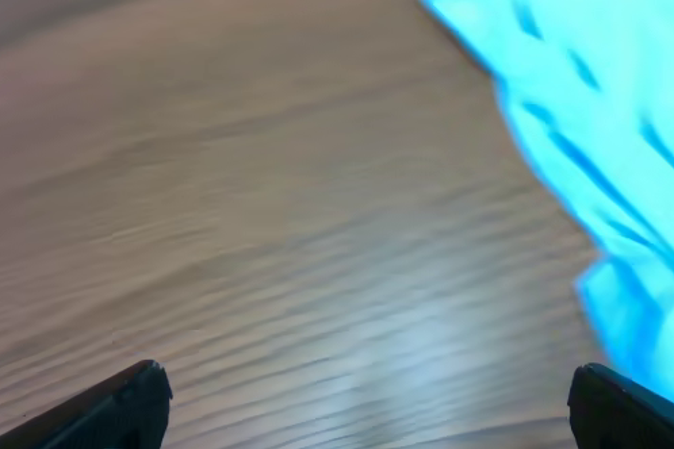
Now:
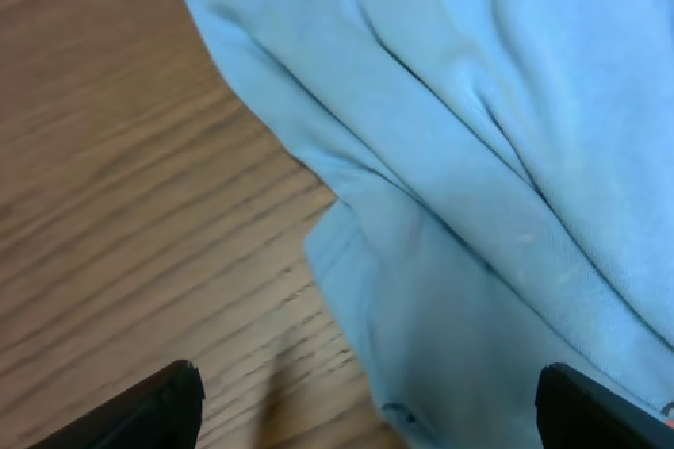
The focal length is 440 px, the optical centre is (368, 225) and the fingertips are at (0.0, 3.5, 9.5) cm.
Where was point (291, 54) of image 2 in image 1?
[588, 148]
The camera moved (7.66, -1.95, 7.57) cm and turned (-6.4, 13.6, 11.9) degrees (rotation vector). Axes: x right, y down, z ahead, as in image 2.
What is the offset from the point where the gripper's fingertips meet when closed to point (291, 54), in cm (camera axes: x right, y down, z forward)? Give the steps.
In image 1: (588, 148)
Lens distortion: small
Without the rotation = (588, 148) rotated by (6.4, -13.6, -11.9) degrees = (451, 73)
Disparity in x = 451 - 291 = 160 px
Pixels from centre = 451 - 368 = 83 px
Depth = (focal length * move right - pixels from centre * move ahead) / disparity = (440 * 7.66 - 83 * 7.57) / 160 = (3370.4 - 628.31) / 160 = 2742.09 / 160 = 17.1 cm
Right of the camera = (x - centre x) * depth / focal length = (291 - 368) * 17.1 / 440 = -3.0 cm
Down from the camera = (y - centre y) * depth / focal length = (54 - 225) * 17.1 / 440 = -6.6 cm
Offset = (right, down, depth) - fingertips = (-3.0, -6.6, 17.1) - (0.0, 3.5, 9.5) = (-3.0, -10.1, 7.6) cm
If I closed now, would that point be between the fingertips? no
